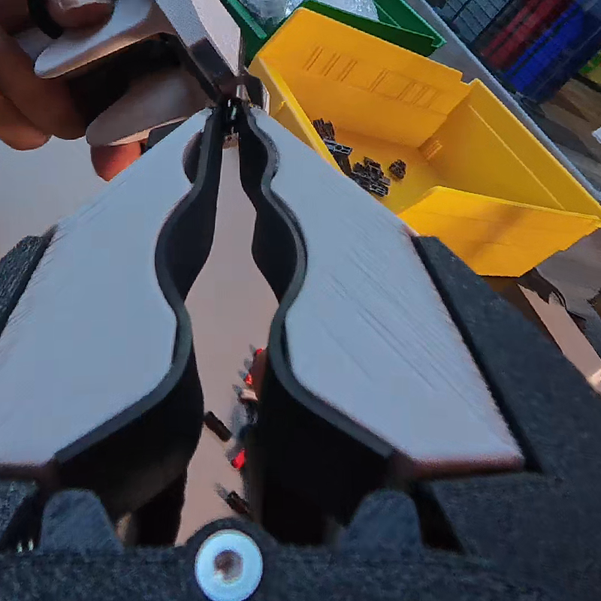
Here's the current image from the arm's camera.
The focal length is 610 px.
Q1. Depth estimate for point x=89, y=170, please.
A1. 35.6 centimetres.

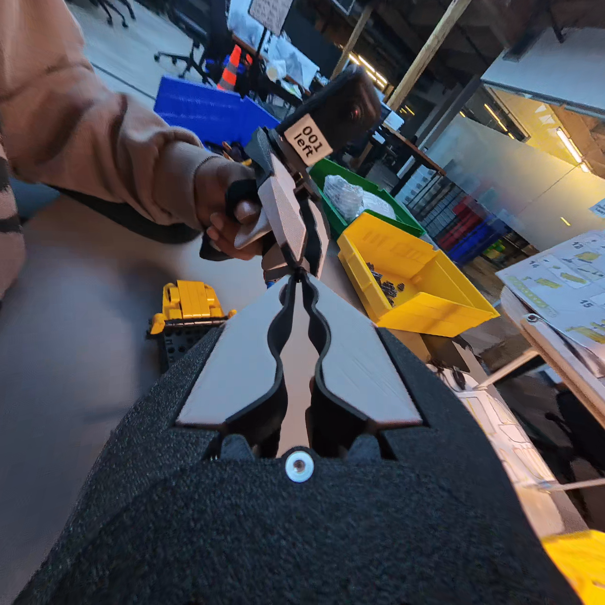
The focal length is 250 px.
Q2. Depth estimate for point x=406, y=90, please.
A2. 459.6 centimetres.

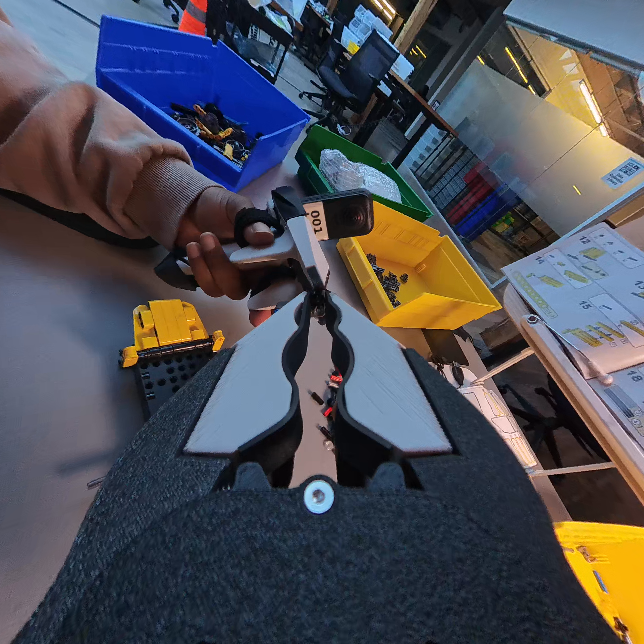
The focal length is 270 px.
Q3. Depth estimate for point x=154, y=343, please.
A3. 20.6 centimetres.

